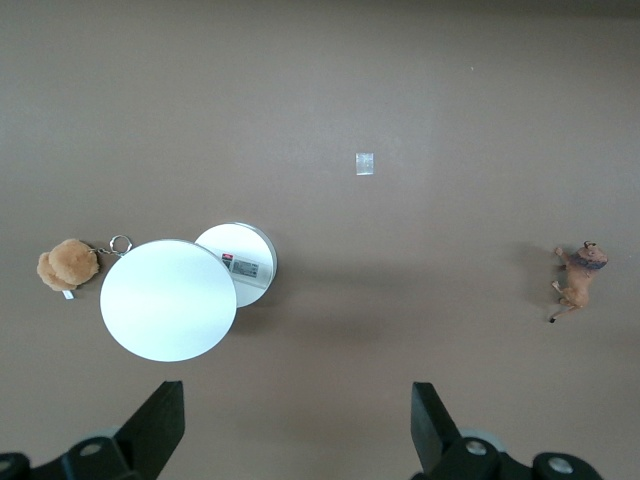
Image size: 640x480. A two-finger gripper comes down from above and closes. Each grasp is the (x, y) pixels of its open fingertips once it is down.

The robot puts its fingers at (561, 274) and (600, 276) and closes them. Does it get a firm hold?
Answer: Yes

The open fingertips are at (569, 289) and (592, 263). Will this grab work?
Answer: No

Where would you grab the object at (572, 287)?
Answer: [[564, 277], [597, 276]]

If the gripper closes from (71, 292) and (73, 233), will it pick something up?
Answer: Yes

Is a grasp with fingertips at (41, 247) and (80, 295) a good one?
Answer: Yes

